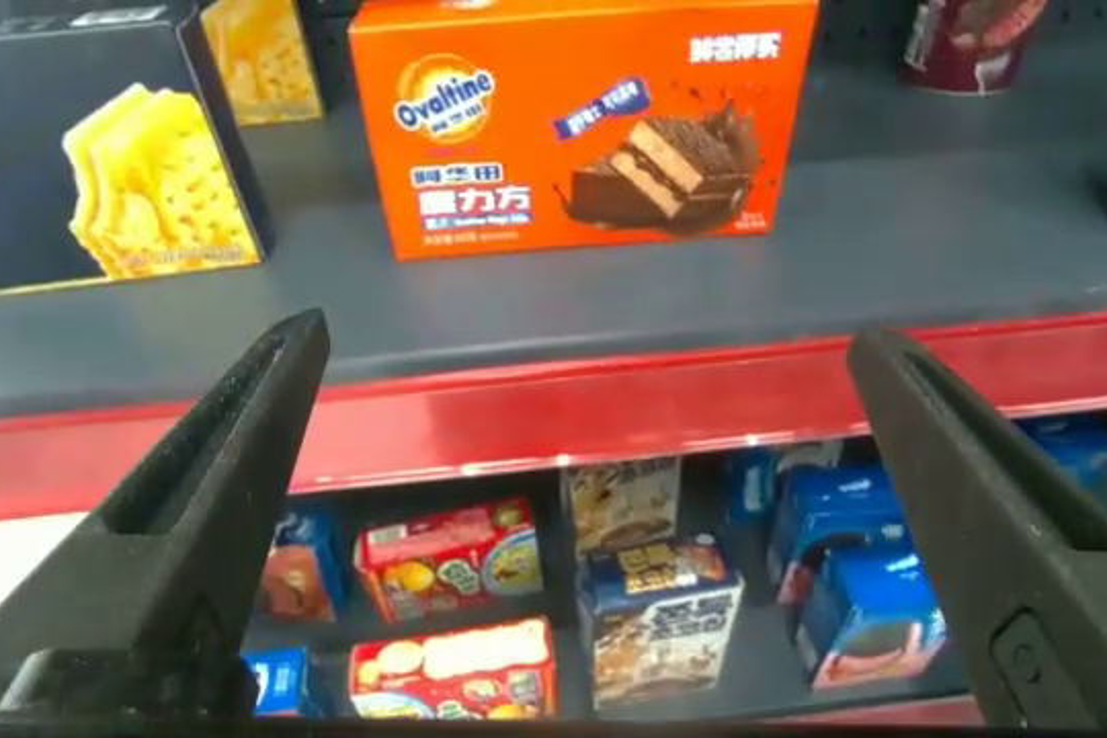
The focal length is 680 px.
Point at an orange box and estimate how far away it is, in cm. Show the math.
Position in the image: (583, 121)
Edges: (367, 129), (792, 129)
Span in pixels = 792 - 367 = 425 px
True span ≈ 16.5 cm
Distance from the camera = focal length · true span / span in pixels = 680 · 16.5 / 425 = 26.4 cm
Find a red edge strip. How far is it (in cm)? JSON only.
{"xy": [531, 417], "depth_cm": 25.2}
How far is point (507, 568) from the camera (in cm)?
57.2
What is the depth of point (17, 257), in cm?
27.5
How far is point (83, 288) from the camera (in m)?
0.28
